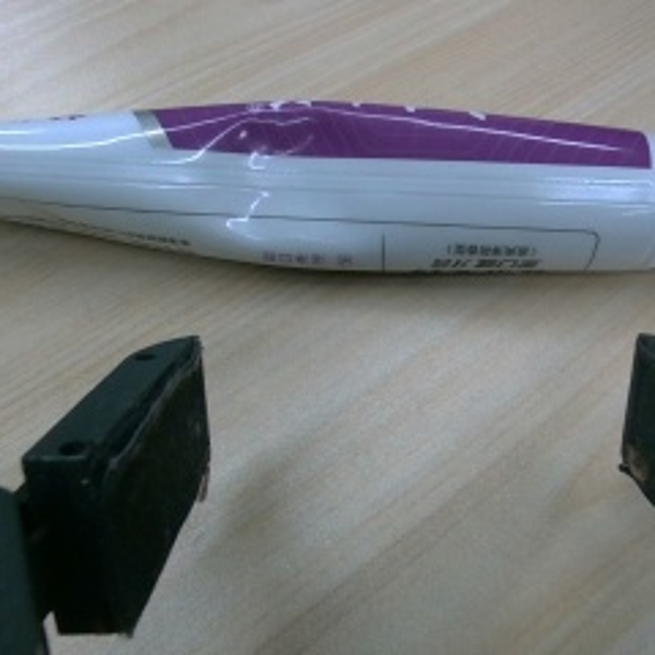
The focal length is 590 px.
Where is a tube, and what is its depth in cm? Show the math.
Position in the image: (309, 184)
Edges: (274, 263), (281, 105)
Apparent size = √((281 − 274)² + (263 − 105)²) = 158 px
Actual size ≈ 3.4 cm
Distance from the camera = focal length × actual size / apparent size = 590 × 3.4 / 158 = 12.7 cm
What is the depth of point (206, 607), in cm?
10.9
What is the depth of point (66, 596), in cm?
6.4
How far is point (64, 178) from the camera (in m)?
0.123
